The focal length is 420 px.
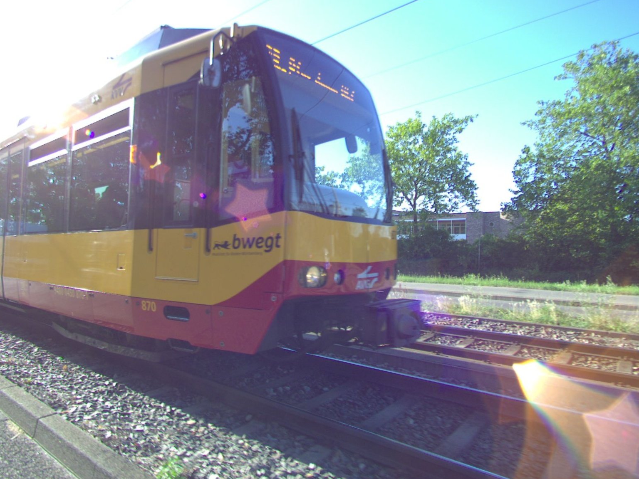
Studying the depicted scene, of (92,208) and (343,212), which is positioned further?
(92,208)

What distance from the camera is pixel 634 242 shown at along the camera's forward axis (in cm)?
2456

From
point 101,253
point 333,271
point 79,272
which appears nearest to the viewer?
point 333,271

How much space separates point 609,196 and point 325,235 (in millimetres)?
25149

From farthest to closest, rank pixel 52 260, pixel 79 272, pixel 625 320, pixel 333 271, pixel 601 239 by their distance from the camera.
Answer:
1. pixel 601 239
2. pixel 625 320
3. pixel 52 260
4. pixel 79 272
5. pixel 333 271

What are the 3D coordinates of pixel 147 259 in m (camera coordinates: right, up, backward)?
(-1.65, -0.19, -3.85)

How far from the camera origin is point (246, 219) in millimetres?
3387

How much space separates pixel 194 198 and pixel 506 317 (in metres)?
7.00

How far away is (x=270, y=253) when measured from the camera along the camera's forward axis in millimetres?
3268

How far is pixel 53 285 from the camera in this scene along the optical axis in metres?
5.06

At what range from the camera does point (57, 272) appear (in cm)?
503

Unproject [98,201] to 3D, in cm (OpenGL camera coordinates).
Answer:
(-273, 46, -492)

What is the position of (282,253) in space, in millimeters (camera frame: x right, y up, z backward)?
(-293, -110, -3232)

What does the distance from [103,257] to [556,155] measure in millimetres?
30219

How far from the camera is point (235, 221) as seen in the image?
3.40 metres

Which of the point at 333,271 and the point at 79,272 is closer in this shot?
the point at 333,271

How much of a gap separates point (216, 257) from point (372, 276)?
1424 millimetres

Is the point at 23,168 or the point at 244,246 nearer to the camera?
the point at 244,246

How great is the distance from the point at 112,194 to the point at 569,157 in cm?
3195

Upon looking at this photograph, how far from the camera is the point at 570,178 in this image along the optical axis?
28.0 meters

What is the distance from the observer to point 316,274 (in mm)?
3395

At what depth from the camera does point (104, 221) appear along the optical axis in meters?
4.89

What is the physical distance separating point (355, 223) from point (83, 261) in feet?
10.6
